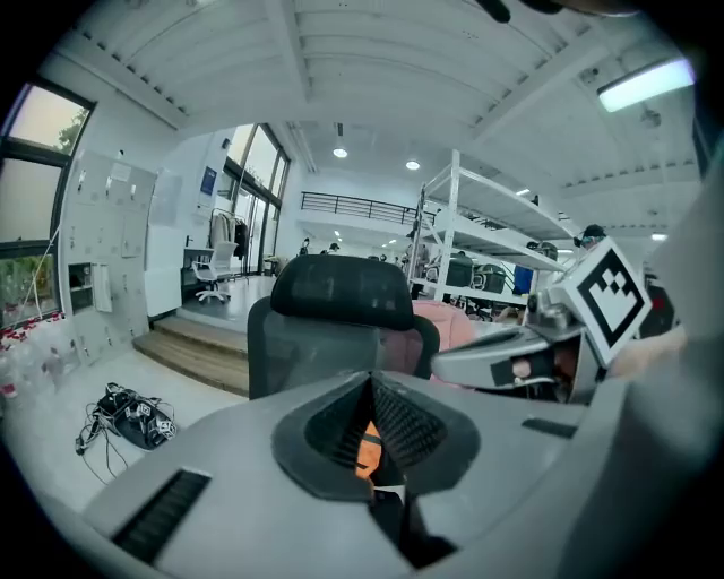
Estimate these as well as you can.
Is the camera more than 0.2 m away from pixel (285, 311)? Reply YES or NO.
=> YES.
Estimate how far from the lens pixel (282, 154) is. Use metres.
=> 4.83 m.
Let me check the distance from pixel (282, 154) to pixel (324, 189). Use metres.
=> 2.17 m.
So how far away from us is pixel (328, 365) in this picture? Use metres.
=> 0.43 m.
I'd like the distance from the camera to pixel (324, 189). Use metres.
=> 6.49 m.
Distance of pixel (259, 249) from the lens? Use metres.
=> 4.91 m.
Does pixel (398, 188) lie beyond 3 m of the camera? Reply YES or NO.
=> YES.
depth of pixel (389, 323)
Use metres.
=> 0.42 m.
